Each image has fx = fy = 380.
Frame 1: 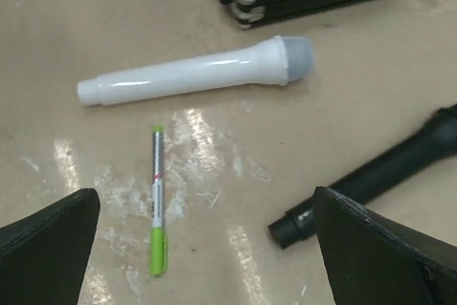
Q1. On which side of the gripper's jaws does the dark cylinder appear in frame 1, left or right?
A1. right

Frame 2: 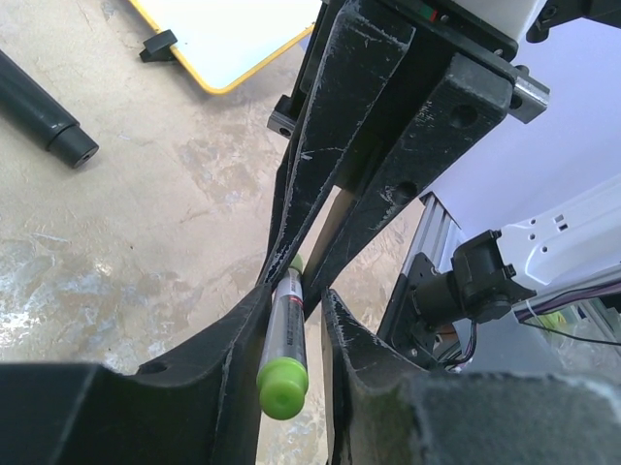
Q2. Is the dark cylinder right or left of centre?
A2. left

